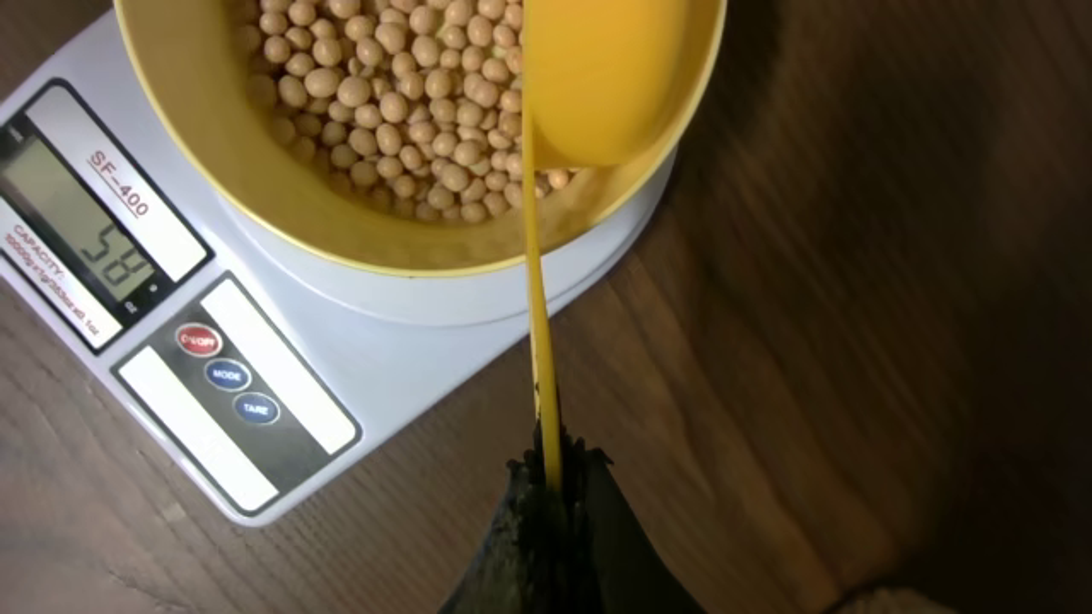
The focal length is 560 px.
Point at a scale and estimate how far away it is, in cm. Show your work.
Pixel: (270, 352)
Endpoints: (57, 54), (405, 425)
Size in pixels = sqrt((405 - 57)^2 + (425 - 54)^2) = 509 px
Actual size ≈ 15.0 cm
Distance = focal length * actual size / size in pixels = 560 * 15.0 / 509 = 16.5 cm
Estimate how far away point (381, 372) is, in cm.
17.8
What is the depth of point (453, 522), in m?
0.210
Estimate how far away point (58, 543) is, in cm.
20.2
